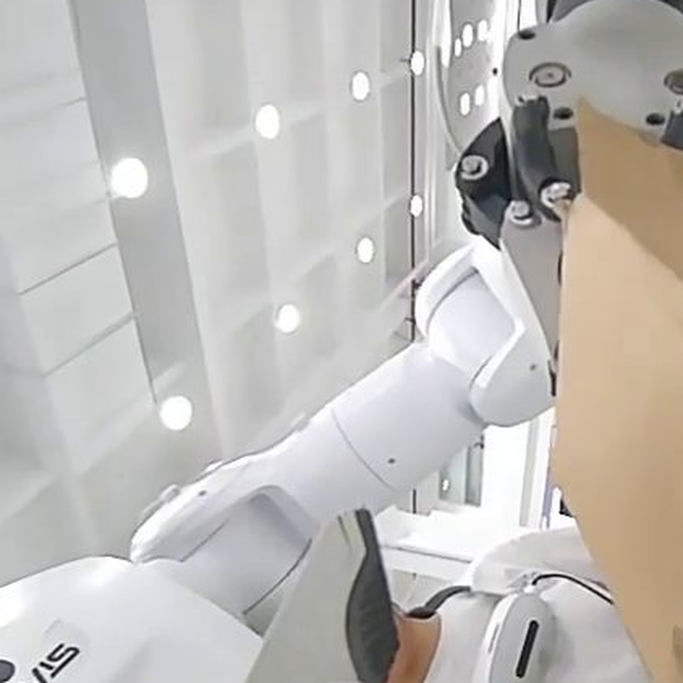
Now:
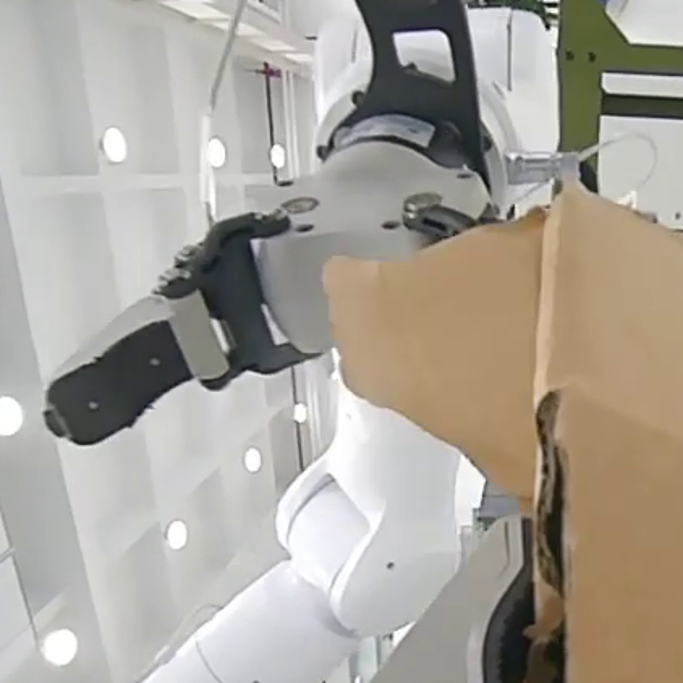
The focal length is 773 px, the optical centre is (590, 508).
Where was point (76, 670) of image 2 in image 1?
[190, 436]
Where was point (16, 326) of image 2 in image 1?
[144, 82]
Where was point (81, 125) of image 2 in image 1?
out of view
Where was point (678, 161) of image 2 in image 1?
out of view
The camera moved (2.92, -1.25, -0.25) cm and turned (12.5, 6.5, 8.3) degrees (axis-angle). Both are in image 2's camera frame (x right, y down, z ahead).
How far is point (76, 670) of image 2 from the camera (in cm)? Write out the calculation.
Same point in image 1: (190, 436)
Lens distortion: too large to triangulate
Depth by eye: about 464.1 cm
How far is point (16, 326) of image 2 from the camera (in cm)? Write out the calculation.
Same point in image 1: (144, 82)
Lens distortion: too large to triangulate
Depth by eye: about 413.4 cm
